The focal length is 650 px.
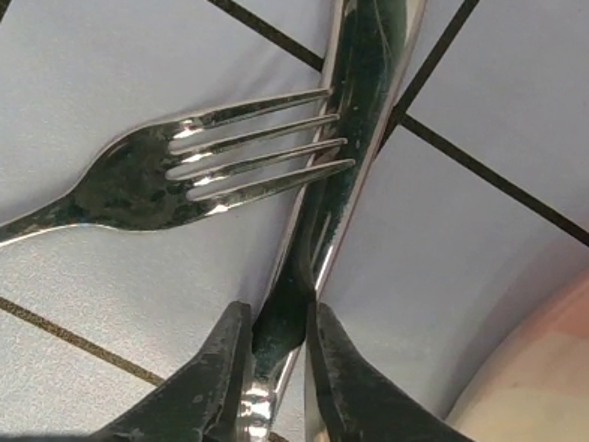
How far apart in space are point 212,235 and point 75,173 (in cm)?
3.3

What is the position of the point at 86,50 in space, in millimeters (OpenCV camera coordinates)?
(-43, -35, 134)

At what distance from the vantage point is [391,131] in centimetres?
14.4

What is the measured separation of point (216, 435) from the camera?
75 mm

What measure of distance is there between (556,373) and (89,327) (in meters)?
0.11

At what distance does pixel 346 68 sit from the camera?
5.38 inches

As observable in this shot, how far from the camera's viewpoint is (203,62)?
13.6cm

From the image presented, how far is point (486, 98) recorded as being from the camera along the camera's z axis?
0.471ft

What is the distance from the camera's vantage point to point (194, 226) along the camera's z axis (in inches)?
5.71

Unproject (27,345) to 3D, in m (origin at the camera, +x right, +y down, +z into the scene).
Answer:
(-0.062, 0.029, 0.148)

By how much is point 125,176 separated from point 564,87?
0.10 metres

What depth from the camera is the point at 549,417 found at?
0.16 m

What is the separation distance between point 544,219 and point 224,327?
79 mm

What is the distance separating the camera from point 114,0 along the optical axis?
132mm

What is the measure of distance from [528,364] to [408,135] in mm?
61

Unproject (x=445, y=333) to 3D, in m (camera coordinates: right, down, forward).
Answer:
(0.037, 0.027, 0.157)

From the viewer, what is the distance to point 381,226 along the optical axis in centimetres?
14.9

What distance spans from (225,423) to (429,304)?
0.276 ft
